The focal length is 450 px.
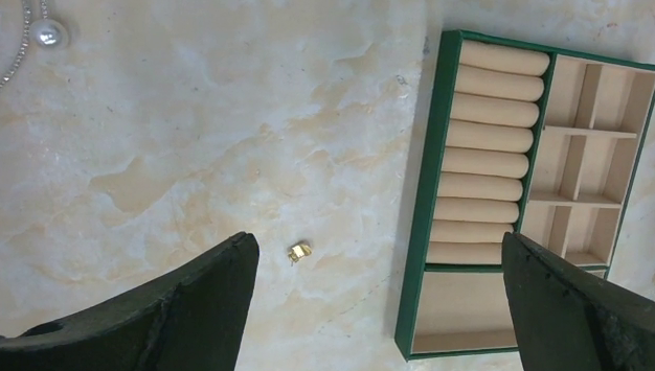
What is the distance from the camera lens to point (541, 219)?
317mm

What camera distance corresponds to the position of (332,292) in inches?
12.04

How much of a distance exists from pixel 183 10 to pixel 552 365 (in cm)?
23.5

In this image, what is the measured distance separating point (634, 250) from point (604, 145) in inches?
4.07

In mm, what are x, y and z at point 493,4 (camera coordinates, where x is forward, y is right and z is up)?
(271, 104, 113)

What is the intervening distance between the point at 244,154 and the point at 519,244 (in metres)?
0.181

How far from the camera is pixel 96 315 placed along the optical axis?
8.7 centimetres

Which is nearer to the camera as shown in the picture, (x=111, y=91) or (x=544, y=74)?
(x=111, y=91)

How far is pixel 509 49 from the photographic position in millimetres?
260

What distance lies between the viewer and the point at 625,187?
11.82 inches

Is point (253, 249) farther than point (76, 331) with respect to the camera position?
Yes

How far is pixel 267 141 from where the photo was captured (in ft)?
0.890

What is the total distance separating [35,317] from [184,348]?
228 millimetres

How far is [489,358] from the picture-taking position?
34.7 cm

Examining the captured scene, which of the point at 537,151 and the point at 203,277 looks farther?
the point at 537,151

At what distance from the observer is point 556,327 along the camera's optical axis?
98 millimetres

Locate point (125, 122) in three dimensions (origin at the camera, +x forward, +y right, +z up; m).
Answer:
(0.256, -0.108, 0.034)

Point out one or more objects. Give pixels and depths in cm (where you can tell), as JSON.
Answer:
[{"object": "pearl chain", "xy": [26, 27]}, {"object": "divided tray", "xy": [528, 184], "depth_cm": 28.4}]
